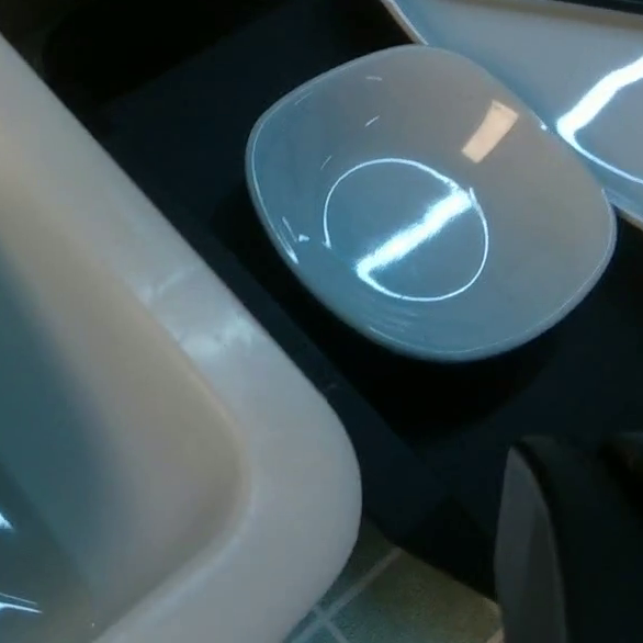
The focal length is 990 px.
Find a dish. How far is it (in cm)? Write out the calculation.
Pixel: (433, 211)
Edge pixels: (305, 85), (548, 328)
Apparent size = √((548 - 305)² + (328 - 85)²) = 344 px
Actual size ≈ 12.8 cm
Distance from the camera = focal length · actual size / apparent size = 990 · 12.8 / 344 = 36.8 cm
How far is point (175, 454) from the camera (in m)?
0.213
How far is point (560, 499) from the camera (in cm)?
9.9
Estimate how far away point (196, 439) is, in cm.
20.3
